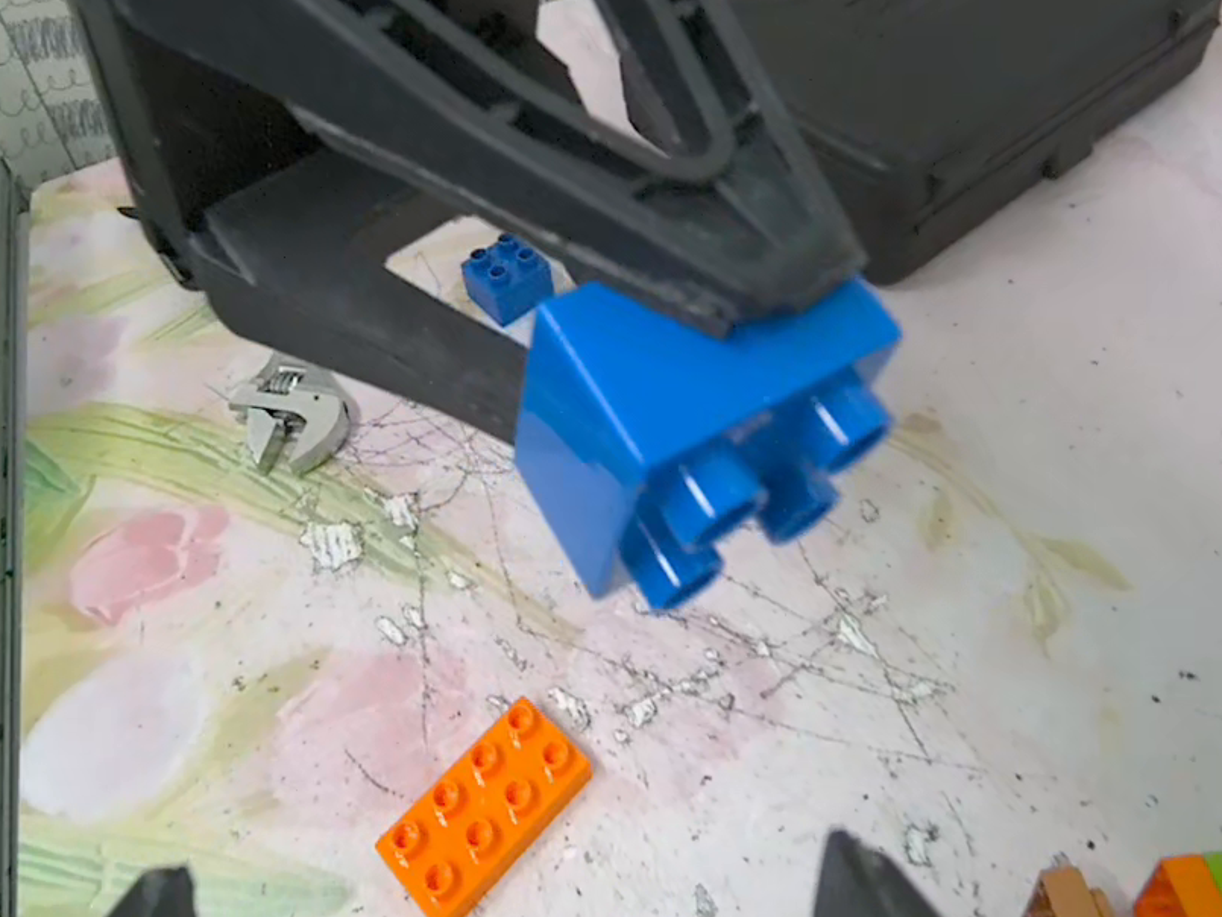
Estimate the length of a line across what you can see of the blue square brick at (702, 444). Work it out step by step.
True size: about 3.9 cm
Edges: (515, 448), (879, 442)
Apparent size = sqrt((879 - 515)^2 + (448 - 442)^2) = 364 px
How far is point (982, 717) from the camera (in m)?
0.317
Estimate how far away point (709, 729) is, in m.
0.330
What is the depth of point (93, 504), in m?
0.444
